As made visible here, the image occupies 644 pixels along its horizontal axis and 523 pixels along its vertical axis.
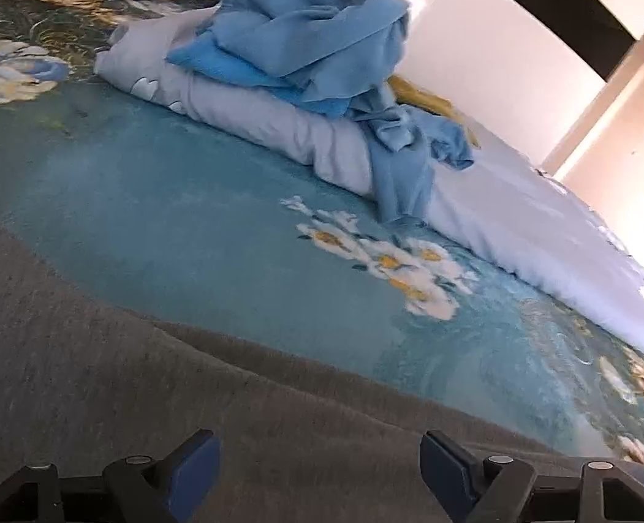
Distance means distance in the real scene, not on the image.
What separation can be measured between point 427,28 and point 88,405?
1.85 meters

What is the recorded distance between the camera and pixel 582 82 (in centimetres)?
171.9

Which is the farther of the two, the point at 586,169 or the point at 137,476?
the point at 586,169

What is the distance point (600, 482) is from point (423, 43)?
187.7 cm

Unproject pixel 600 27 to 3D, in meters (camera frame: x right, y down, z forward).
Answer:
(1.208, -1.089, 1.556)

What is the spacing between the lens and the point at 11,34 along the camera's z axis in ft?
1.42

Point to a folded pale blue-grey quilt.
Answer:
(270, 125)

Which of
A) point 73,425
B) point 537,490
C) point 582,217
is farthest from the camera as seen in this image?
point 582,217

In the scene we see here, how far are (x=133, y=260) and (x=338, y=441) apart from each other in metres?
0.16

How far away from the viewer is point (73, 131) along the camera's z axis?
1.108ft

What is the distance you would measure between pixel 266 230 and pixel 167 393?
0.20 meters

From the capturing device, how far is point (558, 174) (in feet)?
10.97

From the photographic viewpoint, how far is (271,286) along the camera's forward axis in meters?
0.31

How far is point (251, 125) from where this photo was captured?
45.1 cm

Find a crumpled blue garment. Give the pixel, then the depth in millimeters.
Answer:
(306,46), 371 millimeters

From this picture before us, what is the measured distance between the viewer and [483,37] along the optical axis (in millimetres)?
1642

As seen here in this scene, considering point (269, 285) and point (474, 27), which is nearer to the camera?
point (269, 285)

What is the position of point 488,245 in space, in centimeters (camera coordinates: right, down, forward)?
(20.6, -2.3, 54.3)

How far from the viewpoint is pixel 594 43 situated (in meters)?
1.60
